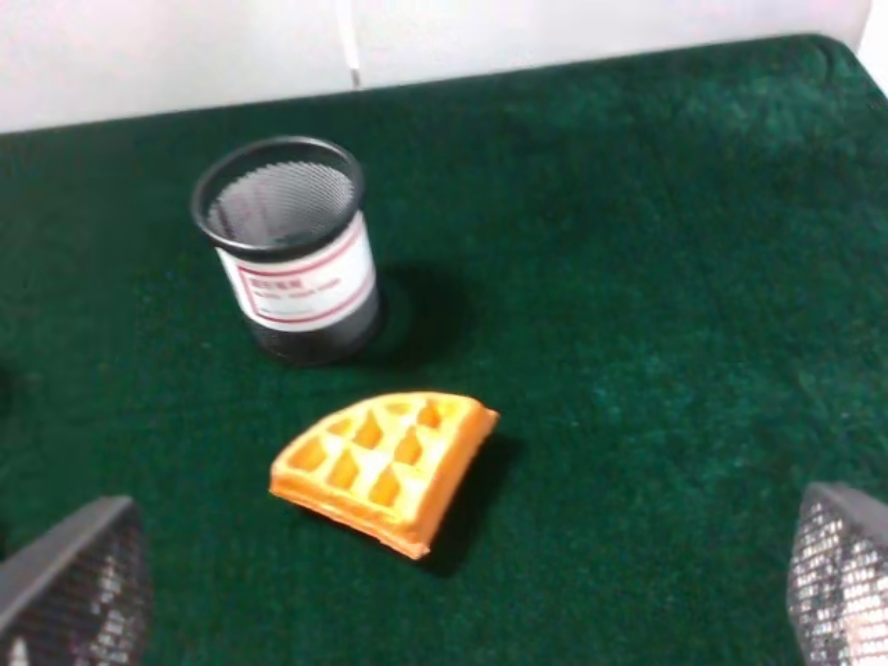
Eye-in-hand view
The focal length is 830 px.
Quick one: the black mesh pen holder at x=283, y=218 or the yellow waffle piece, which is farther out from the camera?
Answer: The black mesh pen holder, I'd say.
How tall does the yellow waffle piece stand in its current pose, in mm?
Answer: Its top is 37 millimeters up.
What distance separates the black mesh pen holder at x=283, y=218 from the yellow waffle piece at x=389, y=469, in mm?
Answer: Estimated: 185 millimeters.
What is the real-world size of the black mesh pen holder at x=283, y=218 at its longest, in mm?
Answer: 129 millimeters, roughly.
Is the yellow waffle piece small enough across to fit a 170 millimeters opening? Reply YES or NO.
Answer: YES
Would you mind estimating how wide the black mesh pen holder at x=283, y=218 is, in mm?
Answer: Looks like 79 millimeters.
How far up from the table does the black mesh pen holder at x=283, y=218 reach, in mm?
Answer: It's 98 millimeters tall.
